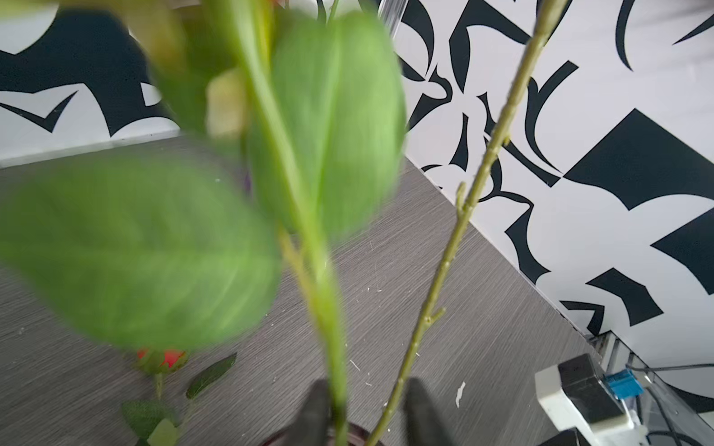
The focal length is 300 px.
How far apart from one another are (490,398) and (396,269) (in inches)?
8.45

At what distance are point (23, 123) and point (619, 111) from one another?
84.1 centimetres

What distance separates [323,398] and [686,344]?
0.712 metres

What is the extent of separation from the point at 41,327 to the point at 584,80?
76.2cm

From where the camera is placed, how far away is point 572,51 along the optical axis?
0.475 m

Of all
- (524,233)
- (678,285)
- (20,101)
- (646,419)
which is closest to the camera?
(646,419)

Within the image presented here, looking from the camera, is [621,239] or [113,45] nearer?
[113,45]

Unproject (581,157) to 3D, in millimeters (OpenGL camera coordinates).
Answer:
(386, 105, -511)

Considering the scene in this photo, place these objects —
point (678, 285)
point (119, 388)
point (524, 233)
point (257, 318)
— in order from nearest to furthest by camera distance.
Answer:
point (257, 318) < point (119, 388) < point (678, 285) < point (524, 233)

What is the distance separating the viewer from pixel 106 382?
0.298 metres

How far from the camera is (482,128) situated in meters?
0.619

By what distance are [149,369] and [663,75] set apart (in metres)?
0.726

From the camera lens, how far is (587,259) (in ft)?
1.822

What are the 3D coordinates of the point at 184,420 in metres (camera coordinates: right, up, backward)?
(-0.168, -0.182, -0.300)

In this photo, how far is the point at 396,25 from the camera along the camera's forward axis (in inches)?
26.82

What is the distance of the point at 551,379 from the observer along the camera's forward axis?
22.7 centimetres

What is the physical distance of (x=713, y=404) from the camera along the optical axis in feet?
1.619

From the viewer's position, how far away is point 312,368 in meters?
0.367

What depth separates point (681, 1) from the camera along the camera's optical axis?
0.380 metres

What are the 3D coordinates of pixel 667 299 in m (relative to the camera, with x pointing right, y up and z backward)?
(0.518, -0.121, -0.489)

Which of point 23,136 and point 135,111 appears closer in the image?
point 23,136

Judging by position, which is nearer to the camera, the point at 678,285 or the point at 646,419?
the point at 646,419

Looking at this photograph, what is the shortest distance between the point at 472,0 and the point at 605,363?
65.8 centimetres
